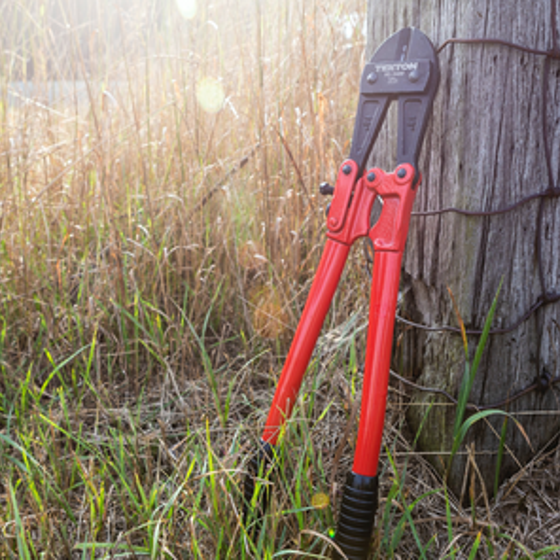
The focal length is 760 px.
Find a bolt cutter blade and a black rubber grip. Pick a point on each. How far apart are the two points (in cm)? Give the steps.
Bolt cutter blade: pixel (400, 84), depth ≈ 66.8 cm
Black rubber grip: pixel (252, 481), depth ≈ 72.1 cm
Gap across the image ≈ 38.6 cm
Depth gap = 72.1 - 66.8 = 5.3 cm
Total distance = √(gap across the image² + depth gap²) = √(38.6² + 5.3²) = 39.0 cm
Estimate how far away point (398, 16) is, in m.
0.71
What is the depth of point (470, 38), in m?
0.66
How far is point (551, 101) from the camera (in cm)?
68.0
